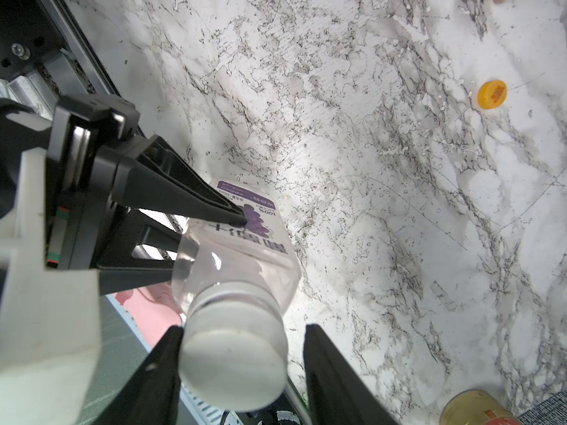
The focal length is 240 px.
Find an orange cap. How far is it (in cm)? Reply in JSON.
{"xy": [492, 96], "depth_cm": 27.8}
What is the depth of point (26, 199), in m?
0.088
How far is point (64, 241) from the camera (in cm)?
12.5
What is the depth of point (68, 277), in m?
0.075
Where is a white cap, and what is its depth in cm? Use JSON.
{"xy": [234, 343], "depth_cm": 8.2}
